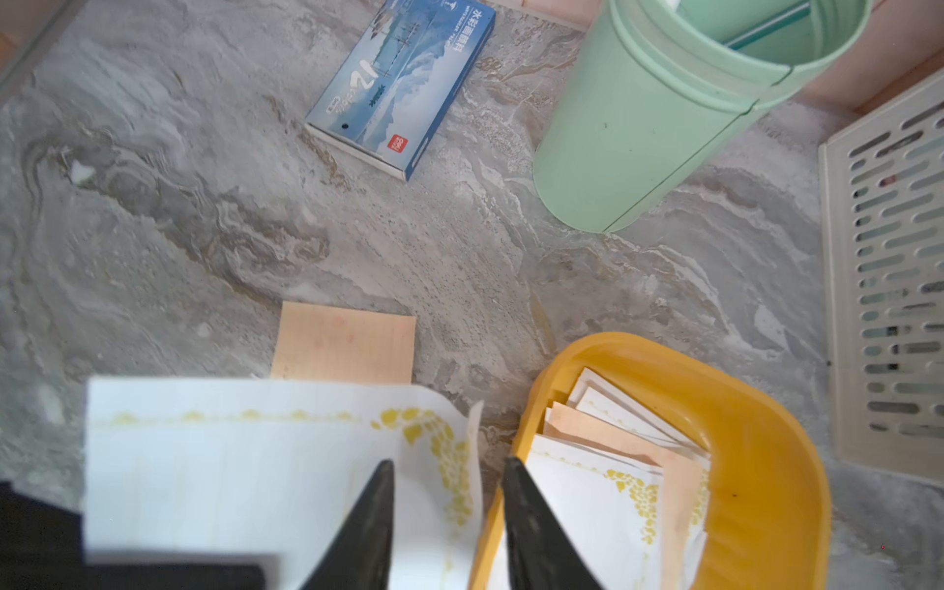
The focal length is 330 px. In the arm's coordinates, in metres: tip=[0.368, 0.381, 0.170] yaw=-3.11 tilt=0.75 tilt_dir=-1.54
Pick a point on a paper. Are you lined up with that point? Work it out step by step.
Paper: pixel (601, 496)
Spot straight below the gripper: (454, 428)
Error right in the image: about 0.102 m
Error up in the image: about -0.040 m
Image right, in the arm's axes = (cos(yaw), sin(yaw)) = (cos(-3.11), sin(-3.11)) = (-1.000, -0.032)
Image up, in the arm's axes = (-sin(yaw), cos(yaw)) = (0.032, -1.000)
Move = error right * image right + error up * image up = 0.102 * (-1.000, -0.032) + (-0.040) * (0.032, -1.000) = (-0.103, 0.037) m
Target = tip + move = (0.368, 0.381) + (-0.103, 0.037) = (0.265, 0.418) m
Distance to move = sqrt((-0.103)^2 + 0.037^2) = 0.109 m
Lined up (within 0.02 m)? 0.109 >= 0.02, so no
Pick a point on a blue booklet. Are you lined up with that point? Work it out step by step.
Blue booklet: pixel (378, 113)
Spot straight below the gripper: (454, 428)
Error right in the image: about -0.068 m
Error up in the image: about 0.244 m
Image right, in the arm's axes = (cos(yaw), sin(yaw)) = (cos(-3.11), sin(-3.11)) = (-1.000, -0.032)
Image up, in the arm's axes = (-sin(yaw), cos(yaw)) = (0.032, -1.000)
Move = error right * image right + error up * image up = -0.068 * (-1.000, -0.032) + 0.244 * (0.032, -1.000) = (0.076, -0.242) m
Target = tip + move = (0.368, 0.381) + (0.076, -0.242) = (0.444, 0.139) m
Distance to move = sqrt(0.076^2 + (-0.242)^2) = 0.254 m
Lined up (within 0.02 m)? 0.254 >= 0.02, so no
